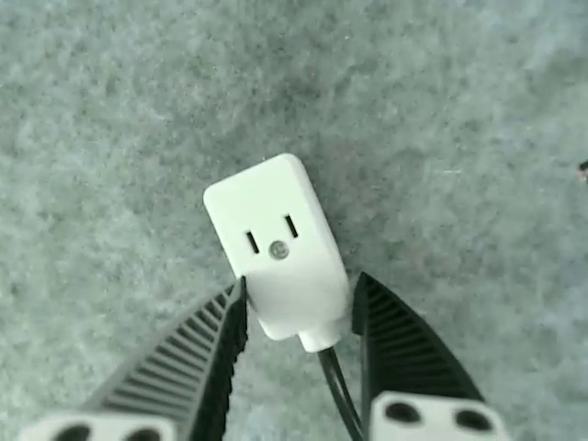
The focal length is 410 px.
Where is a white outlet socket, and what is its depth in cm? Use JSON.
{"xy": [272, 230], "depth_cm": 11.7}
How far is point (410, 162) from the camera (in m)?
0.131
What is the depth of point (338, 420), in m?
0.140
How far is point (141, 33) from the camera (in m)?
0.136
